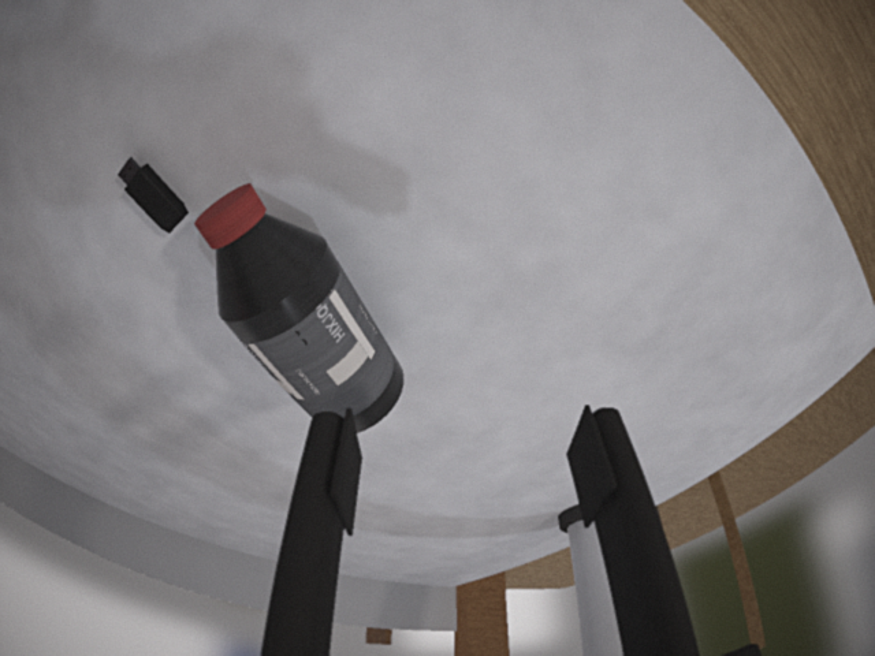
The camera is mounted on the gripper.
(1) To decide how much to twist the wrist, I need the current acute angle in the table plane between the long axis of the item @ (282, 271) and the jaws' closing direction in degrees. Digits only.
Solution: 71
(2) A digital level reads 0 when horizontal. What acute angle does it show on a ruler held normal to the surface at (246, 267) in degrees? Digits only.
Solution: 52
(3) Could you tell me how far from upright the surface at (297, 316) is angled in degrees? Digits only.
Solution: 55
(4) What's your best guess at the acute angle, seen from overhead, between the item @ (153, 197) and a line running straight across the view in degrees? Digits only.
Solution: 59
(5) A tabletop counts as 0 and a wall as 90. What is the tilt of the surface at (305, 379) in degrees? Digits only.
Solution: 5
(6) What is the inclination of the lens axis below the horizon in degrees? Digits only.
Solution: 46
